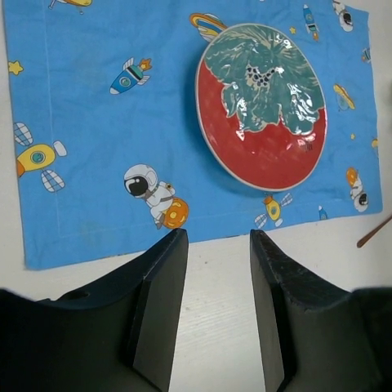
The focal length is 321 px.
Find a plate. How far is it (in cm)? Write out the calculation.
Location: (260, 106)
Opposite edges: (246, 23), (274, 190)
Span in pixels = √((274 − 246)² + (190 − 23)²) = 169 px
Actual span ≈ 21.3 cm
Depth = focal length × actual span / span in pixels = 321 × 21.3 / 169 = 40.5 cm
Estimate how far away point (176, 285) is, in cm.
12.3
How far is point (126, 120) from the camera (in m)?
0.330
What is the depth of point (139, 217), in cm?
33.7
